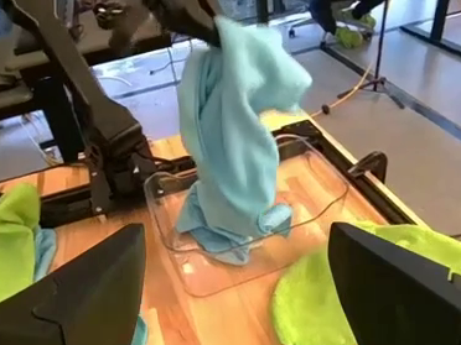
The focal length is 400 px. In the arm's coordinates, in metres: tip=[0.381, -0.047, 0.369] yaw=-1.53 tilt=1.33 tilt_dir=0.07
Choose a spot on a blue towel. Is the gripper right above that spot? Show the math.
Blue towel: pixel (244, 78)
Going straight down, the gripper lands: below the image
Gap right in the image ≈ 0.020 m
Gap up in the image ≈ 0.323 m
Image right, in the arm's axes = (cos(yaw), sin(yaw)) = (cos(-1.53), sin(-1.53)) = (0.041, -0.999)
Image up, in the arm's axes = (-sin(yaw), cos(yaw)) = (0.999, 0.041)
Move = gap right × image right + gap up × image up = 0.020 × (0.041, -0.999) + 0.323 × (0.999, 0.041) = (0.323, -0.007) m
Goal = tip + move = (0.381, -0.047) + (0.323, -0.007) = (0.704, -0.054) m
Distance to move = √(0.323² + (-0.007)²) = 0.323 m
Lined up (within 0.02 m)? 0.323 ≥ 0.02, so no
